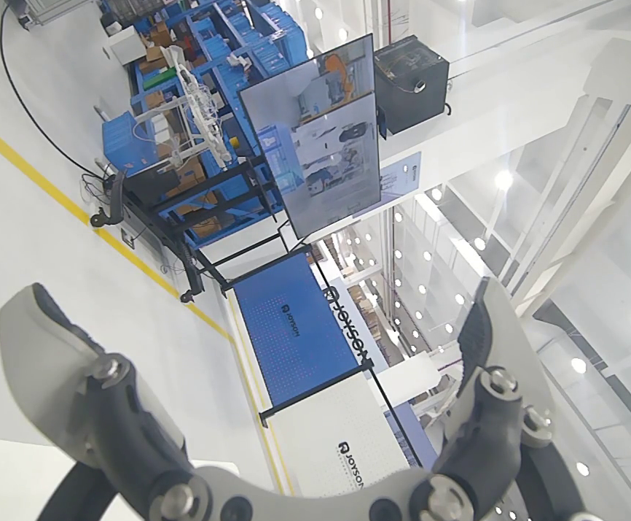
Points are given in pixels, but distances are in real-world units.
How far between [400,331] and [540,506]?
8.083 m

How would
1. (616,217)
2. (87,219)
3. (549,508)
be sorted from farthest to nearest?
(616,217)
(87,219)
(549,508)

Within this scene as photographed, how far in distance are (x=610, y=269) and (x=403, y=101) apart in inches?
154.27

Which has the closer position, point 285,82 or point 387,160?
point 285,82

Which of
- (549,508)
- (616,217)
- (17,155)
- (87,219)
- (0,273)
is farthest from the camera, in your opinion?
(616,217)

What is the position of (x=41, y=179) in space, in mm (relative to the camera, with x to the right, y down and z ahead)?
(-1295, -386, 1598)

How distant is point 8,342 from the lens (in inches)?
3.92

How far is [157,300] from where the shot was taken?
2.238m

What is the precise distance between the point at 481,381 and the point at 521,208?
5.867m

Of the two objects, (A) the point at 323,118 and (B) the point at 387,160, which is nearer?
(A) the point at 323,118

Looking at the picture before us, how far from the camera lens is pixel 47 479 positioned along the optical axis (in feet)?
1.217

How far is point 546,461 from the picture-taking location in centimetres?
7.9

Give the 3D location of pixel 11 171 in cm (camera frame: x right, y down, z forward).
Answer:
(-128.3, -37.8, 140.8)

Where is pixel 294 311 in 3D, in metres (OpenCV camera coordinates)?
(-0.188, 0.441, 3.036)

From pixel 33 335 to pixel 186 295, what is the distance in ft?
8.924

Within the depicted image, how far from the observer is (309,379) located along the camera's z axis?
288.2 cm

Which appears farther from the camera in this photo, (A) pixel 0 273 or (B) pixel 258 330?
(B) pixel 258 330

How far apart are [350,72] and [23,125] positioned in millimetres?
1651

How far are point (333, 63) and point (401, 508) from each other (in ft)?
6.607

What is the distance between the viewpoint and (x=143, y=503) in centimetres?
7.0

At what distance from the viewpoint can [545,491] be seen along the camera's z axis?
7.4cm

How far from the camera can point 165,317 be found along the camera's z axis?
2.244m

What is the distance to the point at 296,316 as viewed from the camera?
3019 mm
